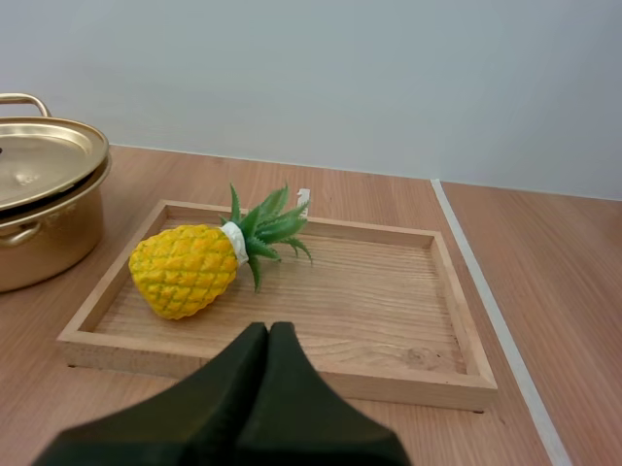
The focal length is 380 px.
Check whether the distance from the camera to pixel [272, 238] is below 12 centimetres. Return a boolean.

false

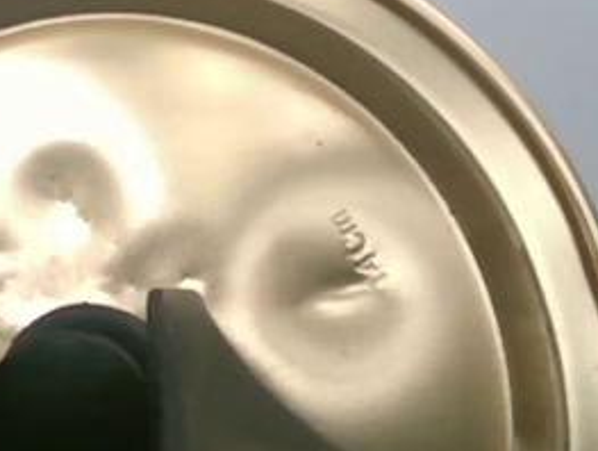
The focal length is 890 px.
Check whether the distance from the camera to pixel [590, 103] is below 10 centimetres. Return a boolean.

false

